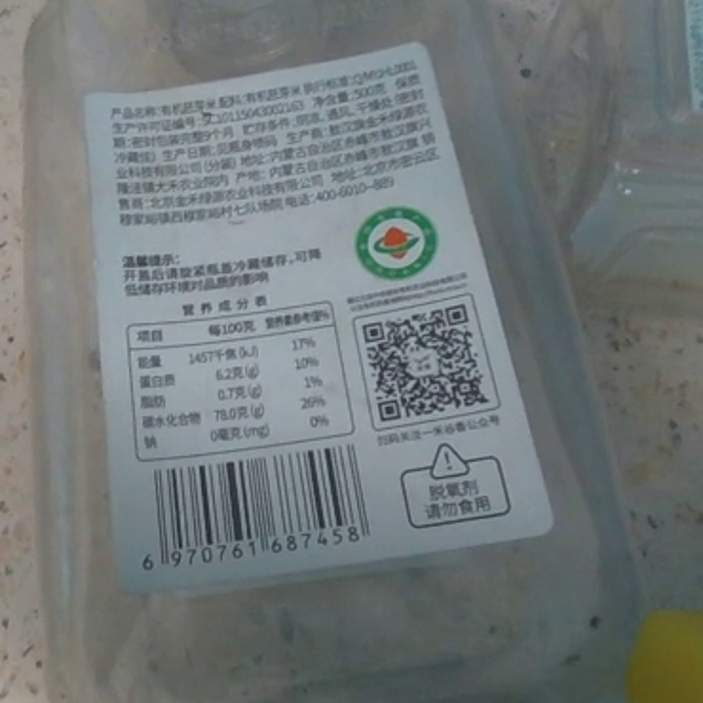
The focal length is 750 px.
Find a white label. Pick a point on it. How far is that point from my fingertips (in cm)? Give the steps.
Where the fingertips would meet: at (260, 650), depth ≈ 9.3 cm
White label: at (316, 415), depth ≈ 10.8 cm
Forward = object depth - fingertip depth = 10.8 - 9.3 = 1.5 cm
Right of the fingertips ≈ 0.8 cm
Down from the fingertips ≈ -2.9 cm
Distance = √(forward² + right² + down²) = √(1.5² + 0.8² + (-2.9)²) = 3.4 cm
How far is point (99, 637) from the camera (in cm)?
10.1
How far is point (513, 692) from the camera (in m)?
0.09
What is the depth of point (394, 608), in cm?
9.8
